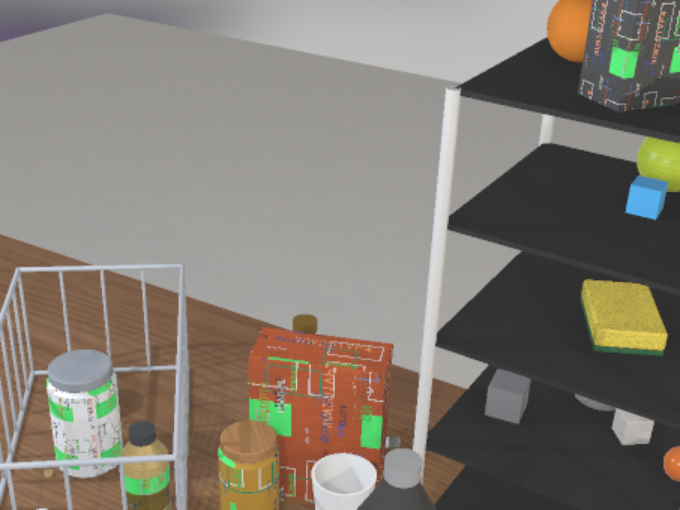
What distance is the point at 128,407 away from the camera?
133.8cm

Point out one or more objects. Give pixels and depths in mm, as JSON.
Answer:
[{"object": "cube", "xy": [508, 396], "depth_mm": 1092}, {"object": "sponge", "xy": [622, 318], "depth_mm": 1004}, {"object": "jar", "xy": [248, 477], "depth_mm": 1079}, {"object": "block", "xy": [646, 197], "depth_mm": 964}]

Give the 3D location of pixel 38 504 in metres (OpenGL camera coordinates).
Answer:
(-0.359, -0.298, -1.158)

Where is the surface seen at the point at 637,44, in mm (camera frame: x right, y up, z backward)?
(249, 177, -816)

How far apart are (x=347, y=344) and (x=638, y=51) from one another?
474mm

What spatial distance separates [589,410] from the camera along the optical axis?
113.0cm

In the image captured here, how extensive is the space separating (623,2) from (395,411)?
706 mm

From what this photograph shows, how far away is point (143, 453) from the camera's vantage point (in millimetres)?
1093

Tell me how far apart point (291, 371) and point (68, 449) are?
1.009 feet

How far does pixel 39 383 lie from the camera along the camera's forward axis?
1381mm

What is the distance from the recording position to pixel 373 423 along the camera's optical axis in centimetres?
110.1

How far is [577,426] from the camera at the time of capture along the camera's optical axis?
3.611ft

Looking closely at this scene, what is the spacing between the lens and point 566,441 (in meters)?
1.075

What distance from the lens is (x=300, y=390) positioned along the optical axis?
43.24 inches
